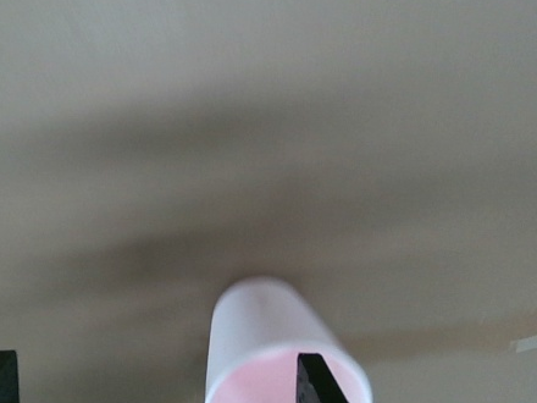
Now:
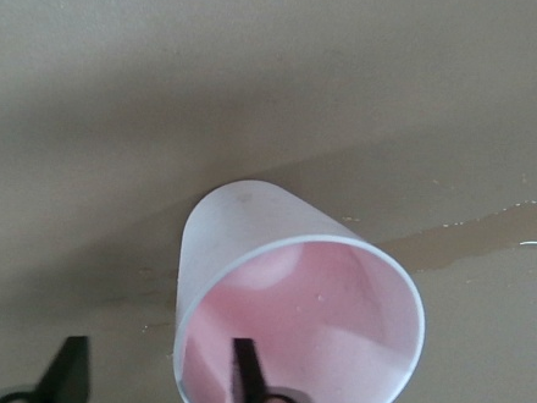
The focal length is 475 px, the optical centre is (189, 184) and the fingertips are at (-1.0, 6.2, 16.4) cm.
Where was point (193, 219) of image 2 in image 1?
[222, 304]
